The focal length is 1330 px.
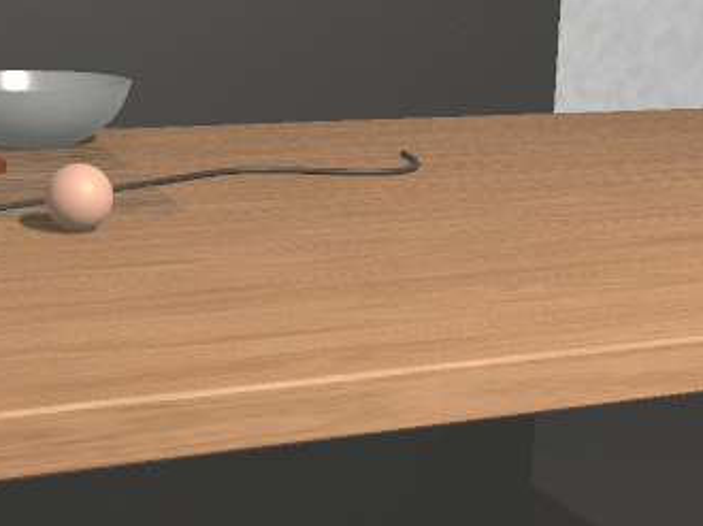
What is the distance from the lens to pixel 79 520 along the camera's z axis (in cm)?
166.8

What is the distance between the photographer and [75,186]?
0.80 meters

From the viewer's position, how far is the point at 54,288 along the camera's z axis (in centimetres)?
68.8

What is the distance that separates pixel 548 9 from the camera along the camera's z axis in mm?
1823

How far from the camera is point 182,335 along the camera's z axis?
2.036ft

